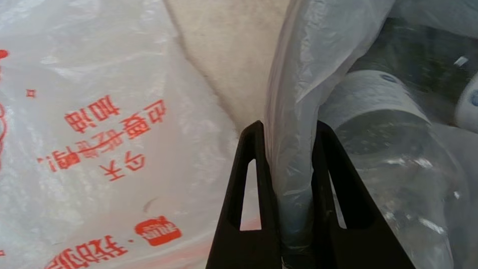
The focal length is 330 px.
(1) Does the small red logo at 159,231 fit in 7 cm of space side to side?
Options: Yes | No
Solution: Yes
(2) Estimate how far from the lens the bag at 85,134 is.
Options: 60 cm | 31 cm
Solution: 31 cm
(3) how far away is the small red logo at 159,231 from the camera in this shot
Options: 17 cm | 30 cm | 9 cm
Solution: 30 cm
